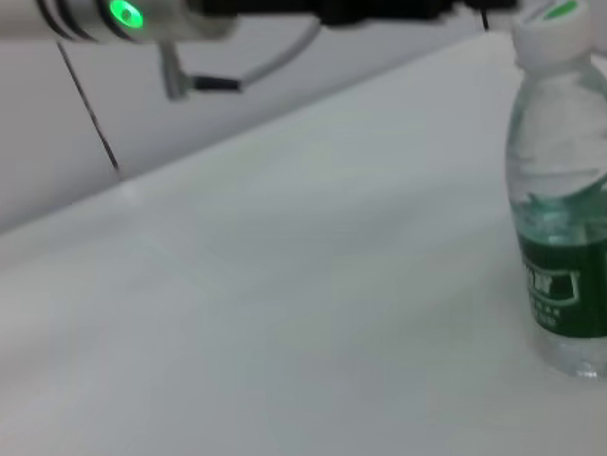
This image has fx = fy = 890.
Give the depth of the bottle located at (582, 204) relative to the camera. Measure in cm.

38.6 cm.

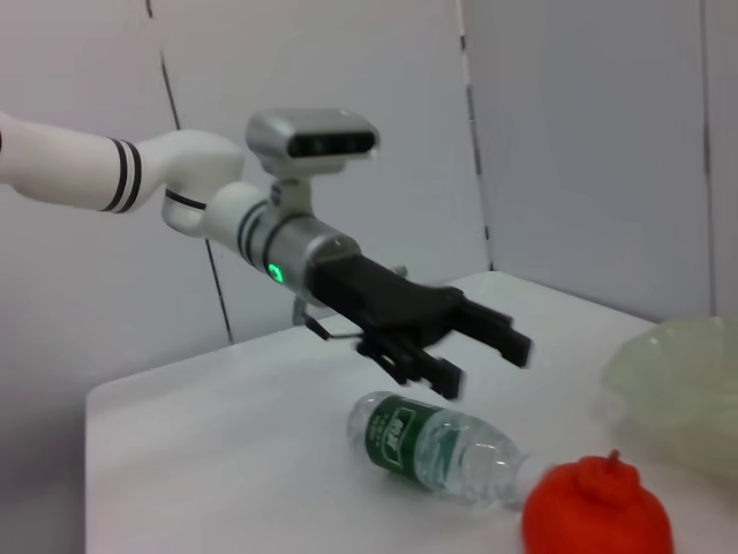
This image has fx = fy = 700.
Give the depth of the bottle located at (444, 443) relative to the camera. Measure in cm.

49.3 cm.

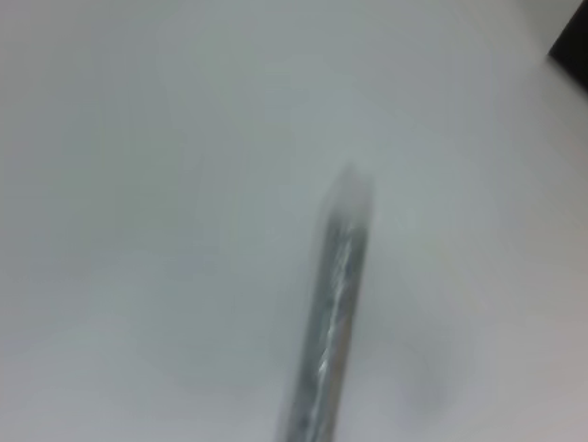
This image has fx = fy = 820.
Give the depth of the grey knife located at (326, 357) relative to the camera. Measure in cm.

26.4 cm.

